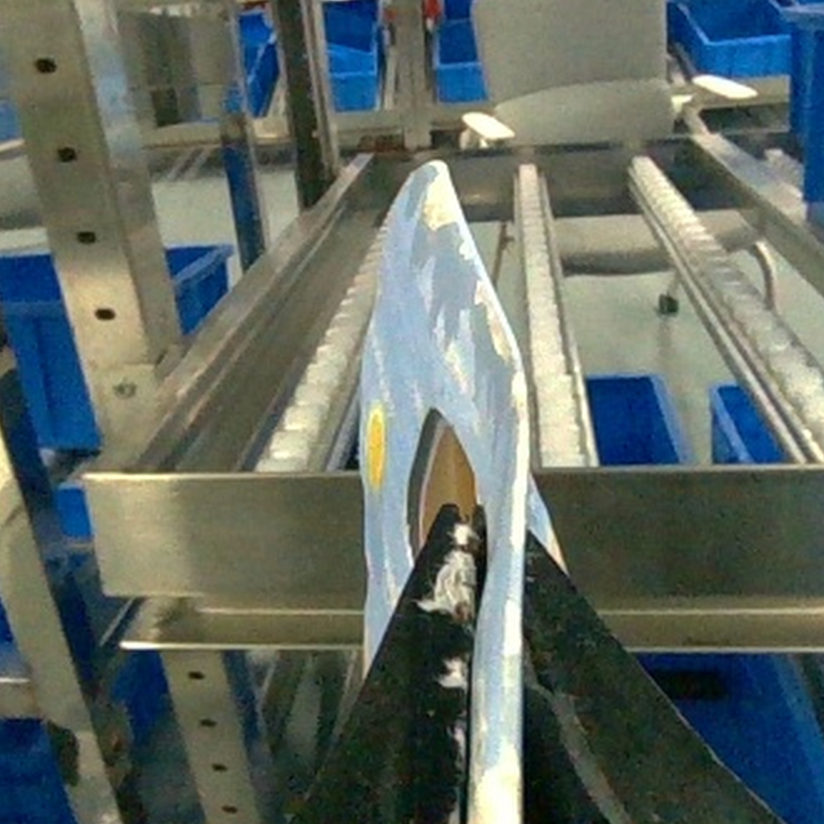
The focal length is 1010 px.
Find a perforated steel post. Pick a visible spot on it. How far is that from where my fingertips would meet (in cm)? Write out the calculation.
Where the fingertips would meet: pixel (473, 541), depth ≈ 10.0 cm
Perforated steel post: pixel (56, 193), depth ≈ 59.0 cm
Forward = object depth − fingertip depth = 59.0 − 10.0 = 49.0 cm
Right of the fingertips ≈ -20.2 cm
Down from the fingertips ≈ -9.4 cm
Straight-line distance = √(forward² + right² + down²) = √(49.0² + (-20.2)² + (-9.4)²) = 53.8 cm
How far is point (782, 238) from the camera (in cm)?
91.6
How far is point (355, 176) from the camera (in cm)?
117.3
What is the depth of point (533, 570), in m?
0.08
